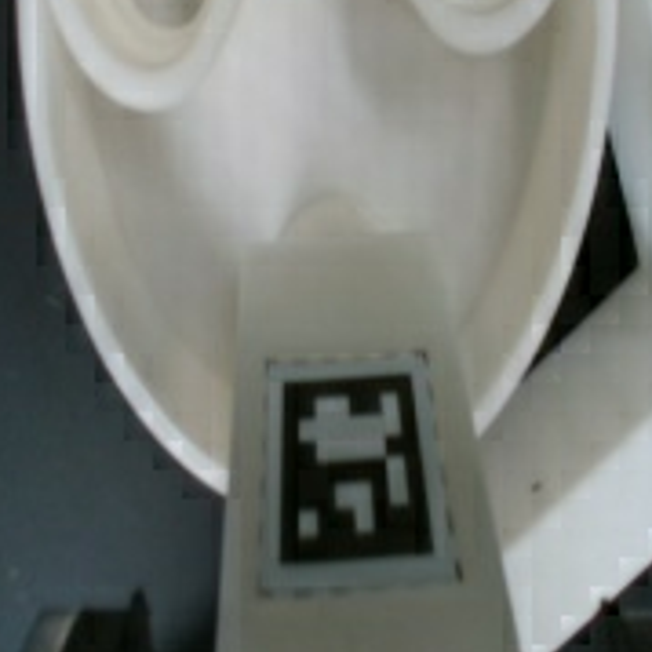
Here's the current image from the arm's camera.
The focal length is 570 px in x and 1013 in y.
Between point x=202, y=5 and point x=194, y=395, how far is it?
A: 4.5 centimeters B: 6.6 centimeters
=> A
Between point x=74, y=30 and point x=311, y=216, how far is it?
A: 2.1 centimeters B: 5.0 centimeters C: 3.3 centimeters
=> B
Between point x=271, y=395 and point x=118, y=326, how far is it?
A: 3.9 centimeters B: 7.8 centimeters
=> A
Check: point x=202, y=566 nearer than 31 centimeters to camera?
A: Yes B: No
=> A
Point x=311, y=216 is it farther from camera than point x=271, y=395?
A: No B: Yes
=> B
